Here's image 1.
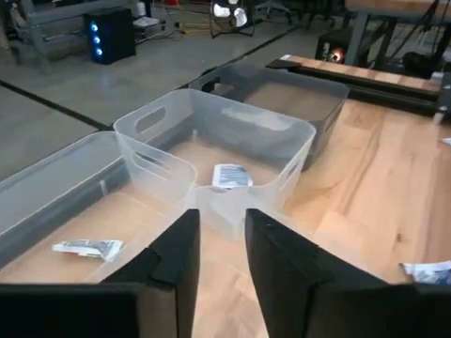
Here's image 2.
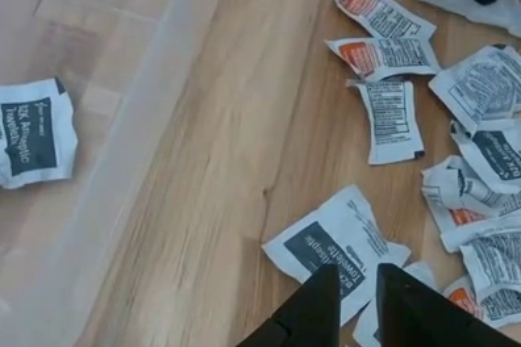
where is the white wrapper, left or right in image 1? Right
